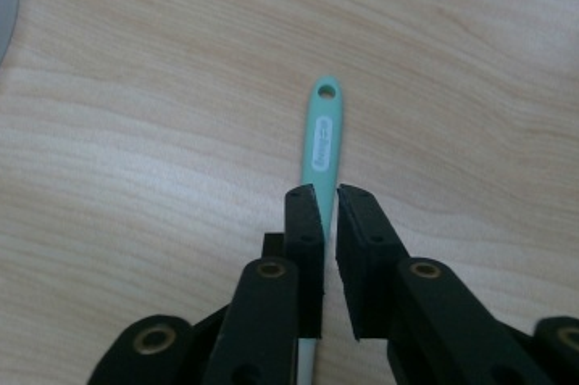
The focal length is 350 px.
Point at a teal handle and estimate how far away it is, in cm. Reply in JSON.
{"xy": [318, 163], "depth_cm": 14.4}
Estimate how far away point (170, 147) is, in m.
0.15
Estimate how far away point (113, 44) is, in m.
0.16
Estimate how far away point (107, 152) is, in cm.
15.0
